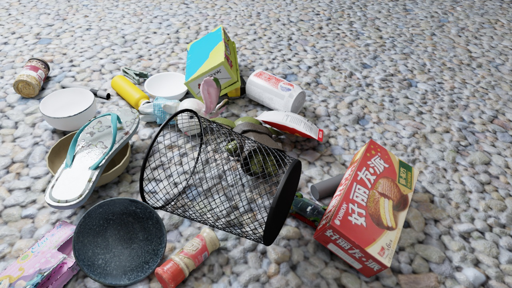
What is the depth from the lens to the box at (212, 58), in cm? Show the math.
Edges: (220, 25), (220, 95)
Physical size across the view ≈ 17.9 cm
Size in pixels = 95 - 25 = 70 px
Focal length ≈ 370 px
Depth = focal length * physical size / size in pixels = 370 * 17.9 / 70 = 94.6 cm
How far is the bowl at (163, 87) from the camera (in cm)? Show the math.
Edges: (144, 84), (187, 88)
Physical size across the view ≈ 10.9 cm
Size in pixels = sqrt((187 - 144)^2 + (88 - 84)^2) = 43 px
Depth = focal length * physical size / size in pixels = 370 * 10.9 / 43 = 93.8 cm
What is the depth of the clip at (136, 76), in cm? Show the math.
Edges: (121, 70), (148, 77)
Physical size across the view ≈ 7.6 cm
Size in pixels = sqrt((148 - 121)^2 + (77 - 70)^2) = 28 px
Depth = focal length * physical size / size in pixels = 370 * 7.6 / 28 = 100.4 cm
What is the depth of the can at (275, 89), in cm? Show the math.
Edges: (247, 80), (303, 105)
Physical size across the view ≈ 15.0 cm
Size in pixels = sqrt((303 - 247)^2 + (105 - 80)^2) = 61 px
Depth = focal length * physical size / size in pixels = 370 * 15.0 / 61 = 91.0 cm
